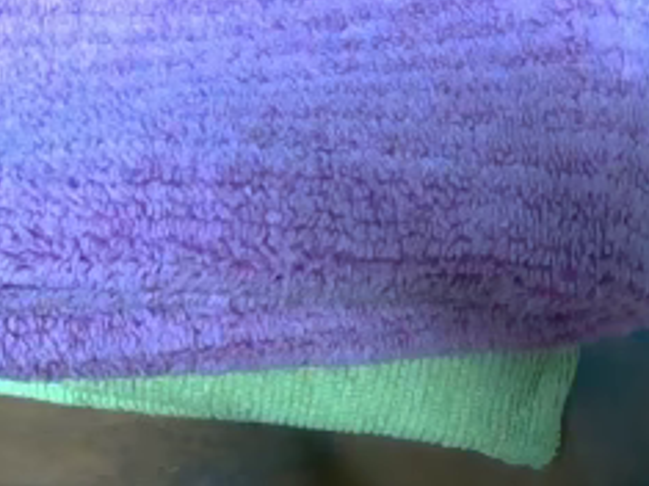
Please compare the spot at pixel x=15, y=158 and the spot at pixel x=324, y=396 and say which is nearer to the camera. Answer in a sentence.
In this photo, of the spot at pixel x=15, y=158 and the spot at pixel x=324, y=396, the one closer to the camera is the spot at pixel x=15, y=158.
Depth estimate for the spot at pixel x=114, y=67, please. Answer in millimeters. Answer in a sentence.
The spot at pixel x=114, y=67 sits 164 millimetres from the camera.
How far would I have to move to get from the spot at pixel x=523, y=211 to the spot at pixel x=114, y=67 in a straight line? Answer in millimeters. Answer in a sentence.
The spot at pixel x=523, y=211 and the spot at pixel x=114, y=67 sit about 78 millimetres from each other.
Work out how far the spot at pixel x=109, y=327 is from the camera's viewpoint. Answer in millimeters. Answer in a sentence.
In this image, the depth of the spot at pixel x=109, y=327 is roughly 145 millimetres.
How far from the camera would you say the spot at pixel x=523, y=211 is? Answer in millimeters. Answer in a sentence.
The spot at pixel x=523, y=211 has a depth from the camera of 136 millimetres.
Range to the spot at pixel x=528, y=156? Answer in millimeters. Answer in a sentence.
Along the camera's viewing axis, the spot at pixel x=528, y=156 is 143 millimetres out.
